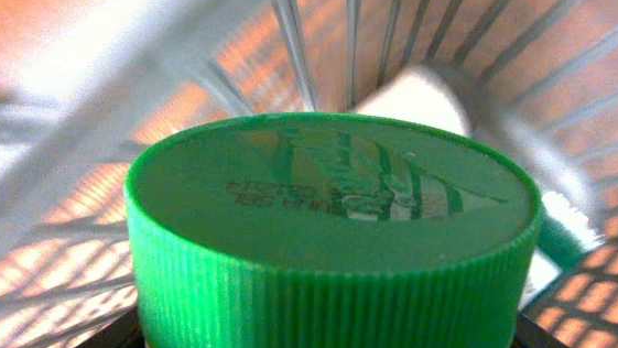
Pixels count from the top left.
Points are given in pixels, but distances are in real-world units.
Input: Next, the distance between the spot at 83,290 and the spot at 112,285. Round it.
Output: around 1 inch
Input: Nearer to camera: the spot at 542,72, or the spot at 83,290?
Output: the spot at 83,290
Input: The spot at 112,285 is how far from the camera? Round it.
Output: around 8 inches
Input: Please determine how far apart the spot at 579,58 and the spot at 544,246 are. Round it.
Output: around 6 inches
